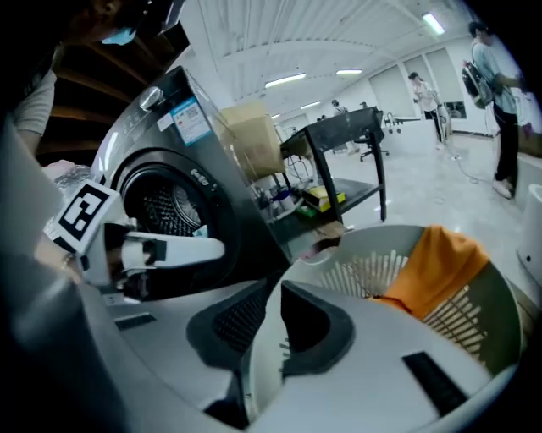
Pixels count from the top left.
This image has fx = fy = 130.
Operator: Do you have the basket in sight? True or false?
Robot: True.
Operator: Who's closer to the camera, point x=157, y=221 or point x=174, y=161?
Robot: Point x=174, y=161.
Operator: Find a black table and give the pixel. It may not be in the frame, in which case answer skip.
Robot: x=339, y=134
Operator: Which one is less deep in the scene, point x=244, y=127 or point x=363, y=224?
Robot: Point x=244, y=127.
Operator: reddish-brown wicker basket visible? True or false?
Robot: False.
